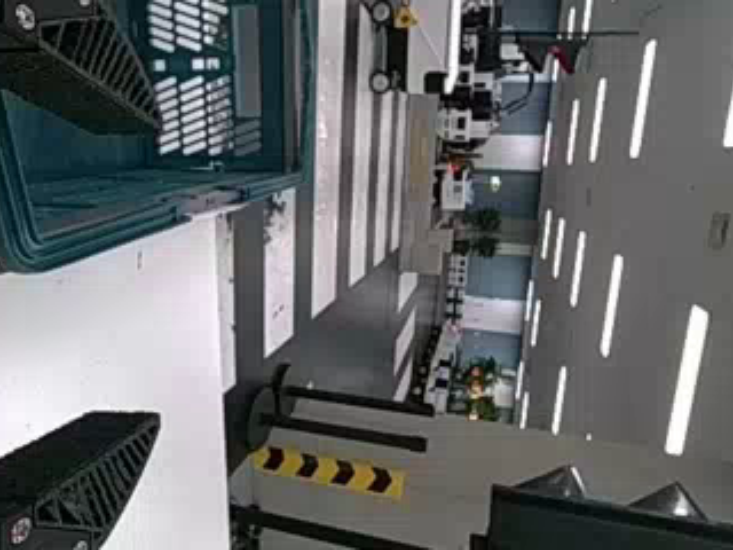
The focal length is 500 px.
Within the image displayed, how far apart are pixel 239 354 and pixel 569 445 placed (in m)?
1.933

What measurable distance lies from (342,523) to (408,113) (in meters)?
5.038

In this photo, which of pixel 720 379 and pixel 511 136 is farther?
pixel 511 136

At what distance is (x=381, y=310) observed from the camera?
228.75 inches

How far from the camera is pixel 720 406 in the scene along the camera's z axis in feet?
10.917

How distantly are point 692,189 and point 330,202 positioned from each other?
116.76 inches

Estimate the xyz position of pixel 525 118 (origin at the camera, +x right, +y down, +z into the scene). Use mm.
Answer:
(4026, -3995, 12733)

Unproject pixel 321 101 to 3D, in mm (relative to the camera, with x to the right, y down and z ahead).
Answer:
(-283, -1089, 3104)

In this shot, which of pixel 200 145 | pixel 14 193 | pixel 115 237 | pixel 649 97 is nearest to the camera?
pixel 14 193

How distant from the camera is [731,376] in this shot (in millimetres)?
3218

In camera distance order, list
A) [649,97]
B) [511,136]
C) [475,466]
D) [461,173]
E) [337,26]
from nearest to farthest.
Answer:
[475,466]
[337,26]
[649,97]
[461,173]
[511,136]

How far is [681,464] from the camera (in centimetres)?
273.6

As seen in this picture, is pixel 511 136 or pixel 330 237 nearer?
pixel 330 237

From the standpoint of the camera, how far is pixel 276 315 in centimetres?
270.6

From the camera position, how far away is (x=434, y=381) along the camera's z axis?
9.656m

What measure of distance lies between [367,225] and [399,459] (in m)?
2.479

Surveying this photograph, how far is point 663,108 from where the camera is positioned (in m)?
4.984

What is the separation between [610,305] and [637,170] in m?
1.608

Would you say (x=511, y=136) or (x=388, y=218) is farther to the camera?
(x=511, y=136)

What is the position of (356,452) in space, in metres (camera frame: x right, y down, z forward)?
(-0.058, 0.944, 2.642)

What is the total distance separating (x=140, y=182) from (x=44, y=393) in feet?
0.585

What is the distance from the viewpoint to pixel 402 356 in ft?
25.578

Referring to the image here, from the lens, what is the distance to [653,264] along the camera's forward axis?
4841mm
